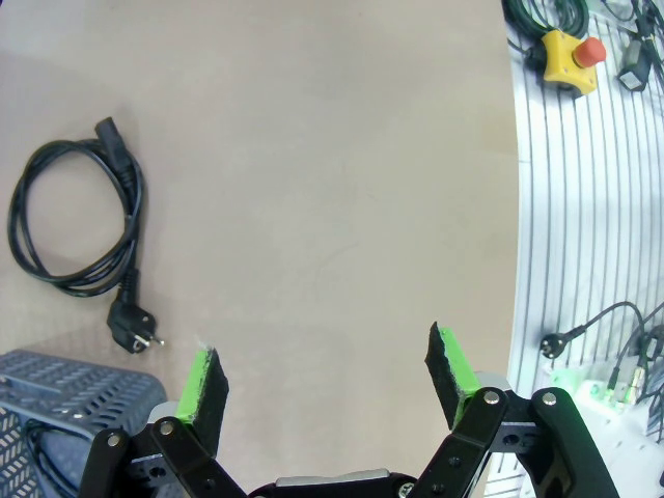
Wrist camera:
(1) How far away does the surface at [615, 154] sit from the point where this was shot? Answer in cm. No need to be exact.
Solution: 46
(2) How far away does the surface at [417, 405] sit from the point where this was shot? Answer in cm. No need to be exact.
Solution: 31
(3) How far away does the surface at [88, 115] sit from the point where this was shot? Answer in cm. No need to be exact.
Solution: 28
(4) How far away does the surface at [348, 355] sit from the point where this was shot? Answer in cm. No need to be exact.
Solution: 31
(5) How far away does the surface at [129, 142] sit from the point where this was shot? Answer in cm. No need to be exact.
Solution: 28
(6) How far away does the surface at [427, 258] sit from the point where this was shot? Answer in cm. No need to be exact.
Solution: 31
